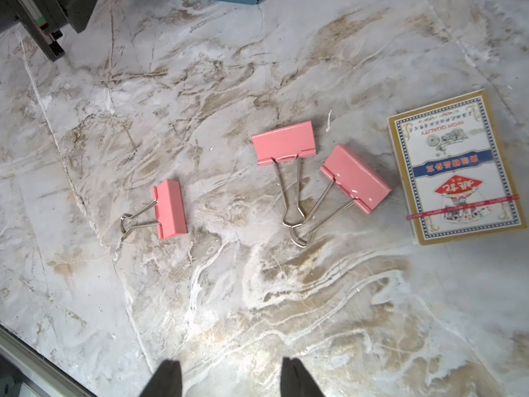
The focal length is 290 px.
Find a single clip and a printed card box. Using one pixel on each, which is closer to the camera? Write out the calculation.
Single clip: at (171, 209), depth ≈ 27.2 cm
Printed card box: at (455, 171), depth ≈ 19.2 cm
Comparison: 19.2 < 27.2
Answer: printed card box
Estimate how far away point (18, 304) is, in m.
0.36
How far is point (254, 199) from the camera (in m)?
0.26
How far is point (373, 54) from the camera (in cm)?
23.6
